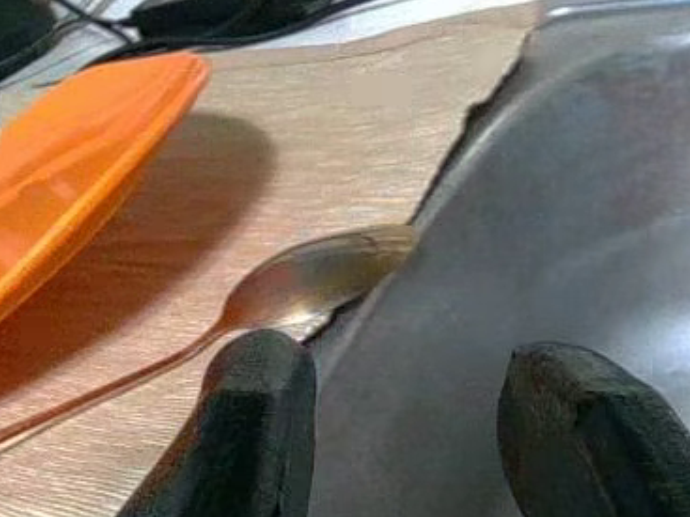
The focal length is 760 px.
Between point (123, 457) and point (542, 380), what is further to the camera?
point (123, 457)

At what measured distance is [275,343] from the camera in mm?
97

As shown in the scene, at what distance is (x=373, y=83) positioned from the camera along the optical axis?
14.55 inches

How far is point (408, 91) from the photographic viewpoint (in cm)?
34.8

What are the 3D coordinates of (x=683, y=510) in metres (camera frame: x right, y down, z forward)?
(0.029, 0.022, 0.064)

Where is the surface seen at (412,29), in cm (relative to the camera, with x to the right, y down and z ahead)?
(3.5, -12.1, 40.4)

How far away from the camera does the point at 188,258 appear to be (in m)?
0.282

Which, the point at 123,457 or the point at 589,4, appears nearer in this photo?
the point at 123,457

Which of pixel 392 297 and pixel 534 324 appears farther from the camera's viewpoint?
pixel 534 324

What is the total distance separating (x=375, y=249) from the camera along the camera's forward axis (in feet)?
0.801

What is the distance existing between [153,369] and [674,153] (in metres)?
0.261

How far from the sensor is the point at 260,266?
10.22 inches

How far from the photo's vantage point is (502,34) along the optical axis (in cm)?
36.0

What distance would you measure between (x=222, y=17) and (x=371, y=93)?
0.206 metres

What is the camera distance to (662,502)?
65 millimetres

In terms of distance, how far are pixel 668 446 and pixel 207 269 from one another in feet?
0.713

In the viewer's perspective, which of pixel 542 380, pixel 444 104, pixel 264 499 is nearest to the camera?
pixel 264 499

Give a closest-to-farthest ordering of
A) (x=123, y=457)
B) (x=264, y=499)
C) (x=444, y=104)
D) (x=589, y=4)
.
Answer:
1. (x=264, y=499)
2. (x=123, y=457)
3. (x=444, y=104)
4. (x=589, y=4)

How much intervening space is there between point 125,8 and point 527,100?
41.1 centimetres

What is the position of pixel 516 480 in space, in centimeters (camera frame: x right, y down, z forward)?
(2.3, 3.0, 9.9)

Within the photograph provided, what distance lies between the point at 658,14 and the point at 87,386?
29.7cm

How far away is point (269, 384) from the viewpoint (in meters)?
0.084

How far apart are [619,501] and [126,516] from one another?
0.148 feet
